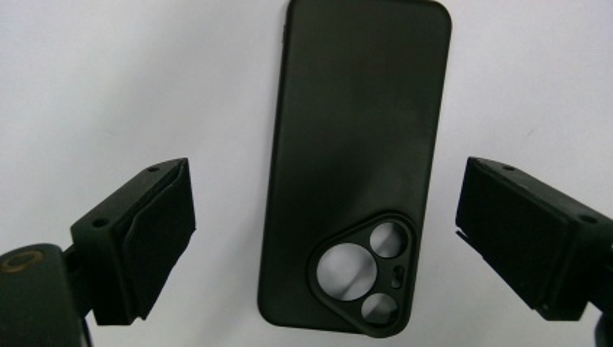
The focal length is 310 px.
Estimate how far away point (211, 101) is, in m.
0.156
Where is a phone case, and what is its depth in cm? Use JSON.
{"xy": [366, 46], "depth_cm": 14.6}
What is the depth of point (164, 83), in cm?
15.5
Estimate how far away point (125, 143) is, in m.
0.157
